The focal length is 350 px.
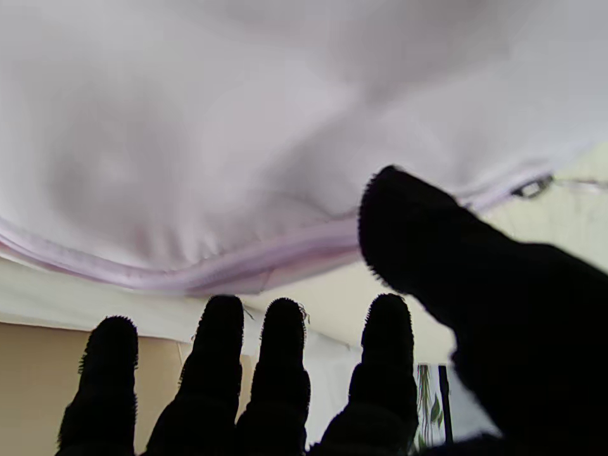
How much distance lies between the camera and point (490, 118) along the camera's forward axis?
0.501 feet

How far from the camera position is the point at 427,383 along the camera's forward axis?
0.990 meters

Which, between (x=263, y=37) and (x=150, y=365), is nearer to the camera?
(x=263, y=37)

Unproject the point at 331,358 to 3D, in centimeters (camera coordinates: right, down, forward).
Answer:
(5.0, 24.3, 65.3)

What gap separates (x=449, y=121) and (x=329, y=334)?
0.560m

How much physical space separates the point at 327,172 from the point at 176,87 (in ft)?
0.283

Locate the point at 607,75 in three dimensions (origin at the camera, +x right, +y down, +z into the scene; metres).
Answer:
(0.109, -0.055, 0.133)

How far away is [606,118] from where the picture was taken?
0.152 metres

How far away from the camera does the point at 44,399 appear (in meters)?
0.265

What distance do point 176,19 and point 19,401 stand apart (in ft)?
1.014

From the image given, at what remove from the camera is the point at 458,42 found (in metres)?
0.122

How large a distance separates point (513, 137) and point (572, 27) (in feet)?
0.172

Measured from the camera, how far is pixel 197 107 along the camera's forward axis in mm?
146

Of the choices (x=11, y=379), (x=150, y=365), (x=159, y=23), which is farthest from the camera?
(x=150, y=365)

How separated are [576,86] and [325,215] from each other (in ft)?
0.435

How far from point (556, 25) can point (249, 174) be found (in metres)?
0.137

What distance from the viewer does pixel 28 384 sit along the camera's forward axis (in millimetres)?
260

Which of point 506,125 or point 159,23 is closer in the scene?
point 159,23

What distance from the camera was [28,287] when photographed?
0.268 metres

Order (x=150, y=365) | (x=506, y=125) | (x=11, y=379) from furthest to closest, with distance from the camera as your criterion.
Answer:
(x=150, y=365)
(x=11, y=379)
(x=506, y=125)

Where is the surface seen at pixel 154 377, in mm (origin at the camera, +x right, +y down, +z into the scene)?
(-157, 156, 349)

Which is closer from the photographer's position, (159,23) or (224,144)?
(159,23)

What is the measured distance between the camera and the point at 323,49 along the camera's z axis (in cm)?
12.4
